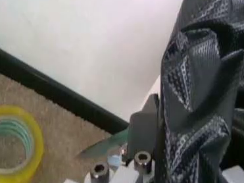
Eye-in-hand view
In this picture, how far from the camera is the surface at 16,41? Reply in plain English.
I'd say 44.2 cm.
Of the surface at 99,48 and the garbage bag at 197,146, which has the smaller depth? Reply in plain English.
The garbage bag at 197,146 is closer.
Estimate the camera's range to the surface at 110,30. Reply in plain English.
40.5 cm, roughly.
Tell me how far into the scene the yellow tape roll at 3,149 sits, measured from the camera. Reply in plain English.
Roughly 42.1 cm from the viewpoint.
The surface at 227,181 vs the surface at 137,87, which is nearer the lens? Reply in plain English.
The nearer one is the surface at 227,181.
How far apart are the garbage bag at 197,146 and the yellow tape roll at 3,149 in real space, point to point? Reply in plain English.
About 43.0 cm apart.
What distance is the surface at 145,47 from the camera at? Reply in plain English.
It's 41.8 cm away.
From the camera's point of view, is the surface at 90,29 more than 22 cm away?
yes
